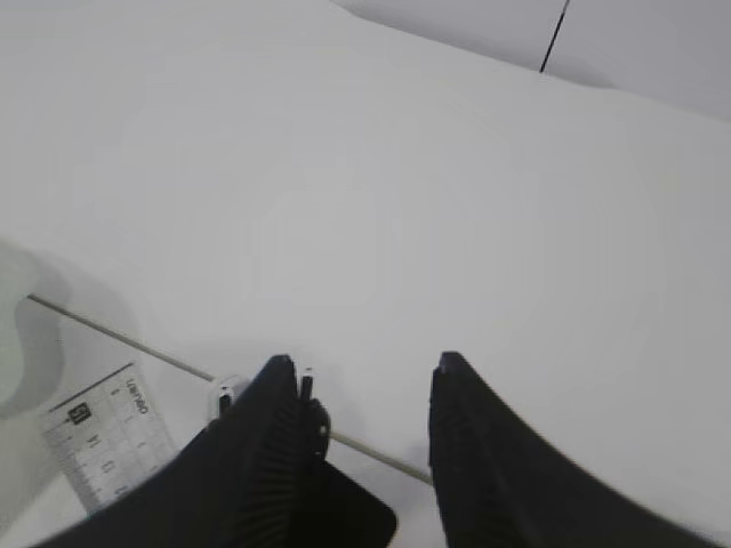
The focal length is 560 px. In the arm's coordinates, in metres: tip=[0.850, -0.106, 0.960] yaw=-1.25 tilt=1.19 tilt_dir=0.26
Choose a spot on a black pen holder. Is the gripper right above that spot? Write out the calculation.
Black pen holder: at (344, 515)
Going straight down, the gripper lands at: (311, 526)
Error right in the image ~ 0.010 m
Error up in the image ~ 0.003 m
Image right, in the arm's axes = (cos(yaw), sin(yaw)) = (cos(-1.25), sin(-1.25)) = (0.315, -0.949)
Image up, in the arm's axes = (-sin(yaw), cos(yaw)) = (0.949, 0.315)
Move = error right * image right + error up * image up = 0.010 * (0.315, -0.949) + 0.003 * (0.949, 0.315) = (0.006, -0.009) m
New position = tip + move = (0.850, -0.106) + (0.006, -0.009) = (0.856, -0.115) m
Length of the move = sqrt(0.006**2 + (-0.009)**2) = 0.011 m
Lined up (within 0.02 m)? 0.011 < 0.02, so yes
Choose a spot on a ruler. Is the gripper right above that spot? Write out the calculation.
Ruler: at (109, 446)
Going straight down, the gripper lands at: (311, 526)
Error right in the image ~ -0.064 m
Error up in the image ~ 0.010 m
Image right, in the arm's axes = (cos(yaw), sin(yaw)) = (cos(-1.25), sin(-1.25)) = (0.315, -0.949)
Image up, in the arm's axes = (-sin(yaw), cos(yaw)) = (0.949, 0.315)
Move = error right * image right + error up * image up = -0.064 * (0.315, -0.949) + 0.010 * (0.949, 0.315) = (-0.011, 0.064) m
New position = tip + move = (0.850, -0.106) + (-0.011, 0.064) = (0.839, -0.042) m
Length of the move = sqrt((-0.011)**2 + 0.064**2) = 0.065 m
Lined up (within 0.02 m)? 0.065 >= 0.02, so no
